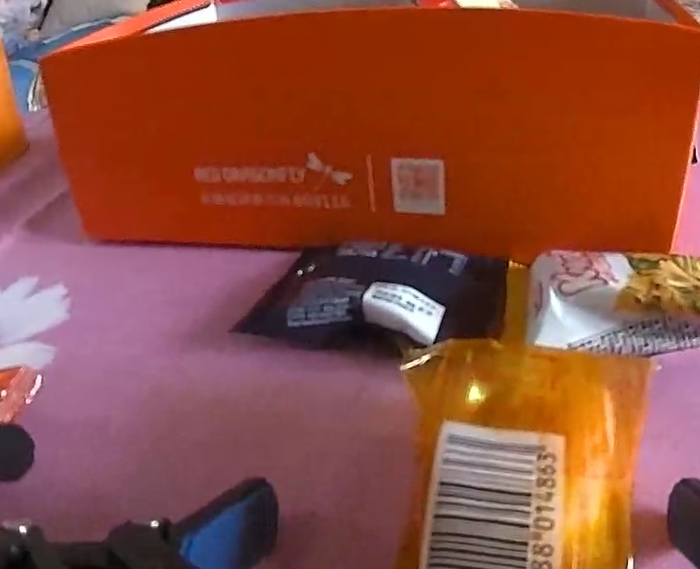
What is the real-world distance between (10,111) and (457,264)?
46.0 centimetres

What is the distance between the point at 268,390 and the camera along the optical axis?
0.641ft

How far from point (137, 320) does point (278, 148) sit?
0.090 m

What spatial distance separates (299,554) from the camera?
14.3cm

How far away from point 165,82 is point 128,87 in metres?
0.021

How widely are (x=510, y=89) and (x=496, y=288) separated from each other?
0.231ft

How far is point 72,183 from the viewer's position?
28.6cm

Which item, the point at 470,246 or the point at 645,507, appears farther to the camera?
the point at 470,246

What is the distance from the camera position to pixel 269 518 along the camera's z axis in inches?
5.22

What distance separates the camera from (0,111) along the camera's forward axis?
457 millimetres

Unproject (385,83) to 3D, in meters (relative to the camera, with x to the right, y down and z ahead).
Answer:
(0.010, -0.070, 0.203)

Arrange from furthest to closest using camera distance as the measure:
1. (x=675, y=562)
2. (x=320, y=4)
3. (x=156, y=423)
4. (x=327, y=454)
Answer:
(x=320, y=4) > (x=156, y=423) > (x=327, y=454) > (x=675, y=562)

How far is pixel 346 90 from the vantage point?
20.9 cm

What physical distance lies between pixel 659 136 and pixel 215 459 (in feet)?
0.582

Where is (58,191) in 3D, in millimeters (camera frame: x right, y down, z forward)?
(-200, -65, 372)

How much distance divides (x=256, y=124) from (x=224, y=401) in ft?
0.347

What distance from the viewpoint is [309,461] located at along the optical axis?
168 millimetres

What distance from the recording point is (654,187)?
0.628 ft

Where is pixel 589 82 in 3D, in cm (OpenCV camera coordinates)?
(7.5, -6.8, 17.8)

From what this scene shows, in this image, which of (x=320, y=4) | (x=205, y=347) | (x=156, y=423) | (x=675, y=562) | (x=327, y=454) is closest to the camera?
(x=675, y=562)

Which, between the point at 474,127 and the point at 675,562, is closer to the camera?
the point at 675,562

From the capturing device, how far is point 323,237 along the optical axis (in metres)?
0.250

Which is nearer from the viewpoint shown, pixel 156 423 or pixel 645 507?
pixel 645 507
